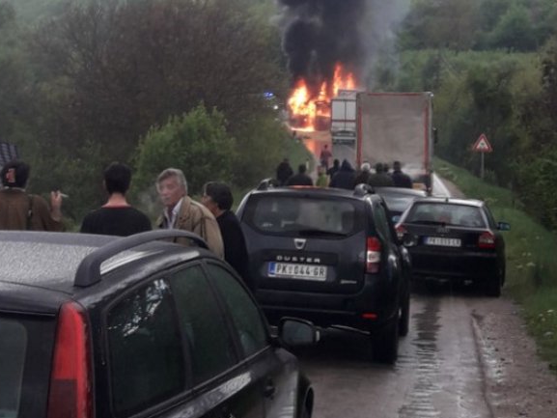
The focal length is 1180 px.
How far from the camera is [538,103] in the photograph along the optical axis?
31633 mm

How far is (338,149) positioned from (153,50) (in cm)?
898

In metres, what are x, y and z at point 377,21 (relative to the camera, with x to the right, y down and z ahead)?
(4.30, -8.10, 51.11)

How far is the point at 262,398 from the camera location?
16.5ft

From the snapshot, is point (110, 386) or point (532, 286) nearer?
point (110, 386)

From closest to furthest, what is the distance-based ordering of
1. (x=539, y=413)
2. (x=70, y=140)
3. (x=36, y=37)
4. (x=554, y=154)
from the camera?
(x=539, y=413) → (x=554, y=154) → (x=70, y=140) → (x=36, y=37)

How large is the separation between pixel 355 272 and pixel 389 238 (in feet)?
3.28

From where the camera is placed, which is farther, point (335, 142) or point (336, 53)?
point (336, 53)

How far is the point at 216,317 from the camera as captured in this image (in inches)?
187

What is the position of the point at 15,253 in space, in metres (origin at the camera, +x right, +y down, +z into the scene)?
(-0.91, 0.15, 4.12)

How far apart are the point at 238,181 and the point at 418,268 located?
28486mm

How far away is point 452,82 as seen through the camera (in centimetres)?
7281

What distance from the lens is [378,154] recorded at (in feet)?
101

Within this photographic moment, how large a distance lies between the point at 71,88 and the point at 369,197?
133 feet

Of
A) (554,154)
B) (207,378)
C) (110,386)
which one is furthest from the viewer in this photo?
(554,154)

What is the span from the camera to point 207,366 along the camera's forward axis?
4453 mm

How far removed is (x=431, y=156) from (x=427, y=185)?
1.05 m

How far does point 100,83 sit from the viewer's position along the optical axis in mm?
45841

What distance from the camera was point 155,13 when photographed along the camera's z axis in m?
45.2

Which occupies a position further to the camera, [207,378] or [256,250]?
[256,250]

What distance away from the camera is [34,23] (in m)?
68.4

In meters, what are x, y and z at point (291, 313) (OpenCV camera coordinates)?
(0.12, 0.98, 11.16)

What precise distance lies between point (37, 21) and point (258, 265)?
58331 millimetres
